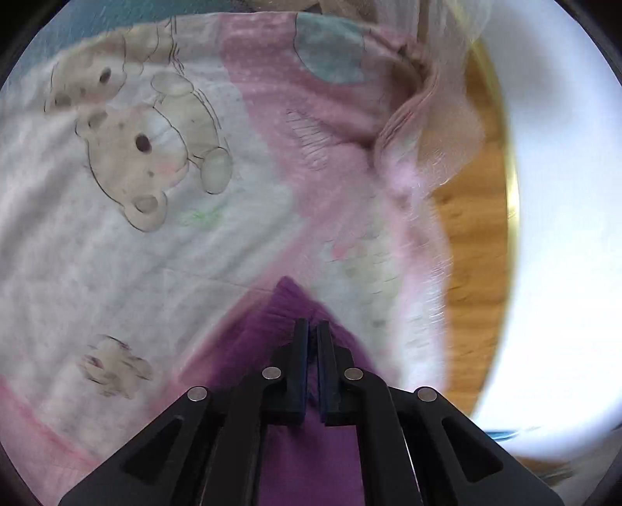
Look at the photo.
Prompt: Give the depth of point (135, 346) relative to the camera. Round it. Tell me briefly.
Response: That's 10 cm.

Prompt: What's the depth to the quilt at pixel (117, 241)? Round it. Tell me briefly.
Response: That's 10 cm.

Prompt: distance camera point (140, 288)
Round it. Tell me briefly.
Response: That's 11 cm.

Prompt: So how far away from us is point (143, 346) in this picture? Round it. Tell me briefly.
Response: It's roughly 10 cm from the lens.

